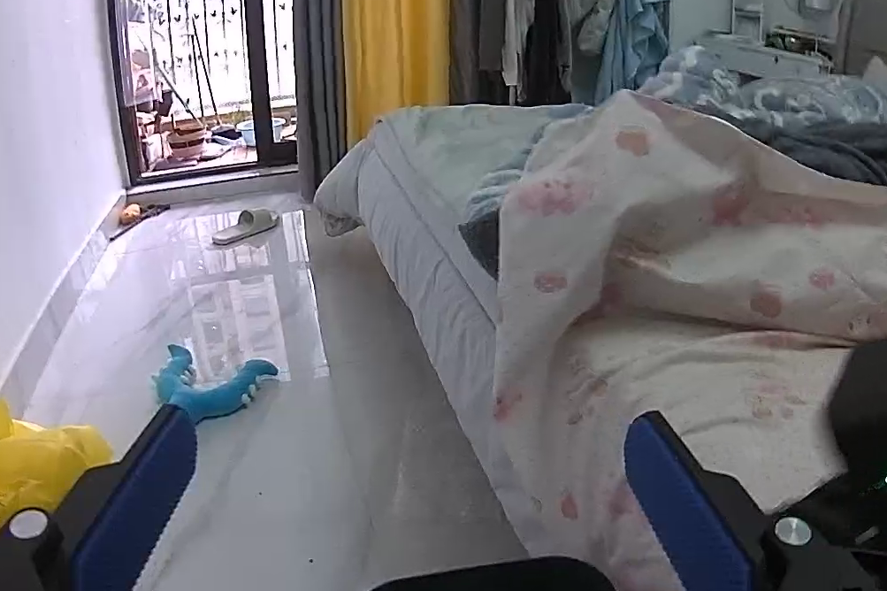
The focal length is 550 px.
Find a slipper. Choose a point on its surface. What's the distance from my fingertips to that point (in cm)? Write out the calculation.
Where the fingertips would meet: at (406, 401), depth: about 13.1 cm
Slipper: at (251, 222), depth: about 176.5 cm
Ahead = object depth - fingertip depth = 176.5 - 13.1 = 163.4 cm
Right of the fingertips: about -51.8 cm
Down from the fingertips: about -15.9 cm
Distance = sqrt(ahead^2 + right^2 + down^2) = sqrt(163.4^2 + (-51.8)^2 + (-15.9)^2) = 172.1 cm
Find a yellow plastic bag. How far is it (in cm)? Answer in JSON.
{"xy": [1, 466], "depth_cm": 59.2}
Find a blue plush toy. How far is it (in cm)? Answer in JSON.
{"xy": [226, 398], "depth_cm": 96.6}
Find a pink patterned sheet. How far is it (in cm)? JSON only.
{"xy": [688, 274], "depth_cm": 40.6}
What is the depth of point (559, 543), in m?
0.427
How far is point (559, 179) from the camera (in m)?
0.449
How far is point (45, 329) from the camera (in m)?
1.123
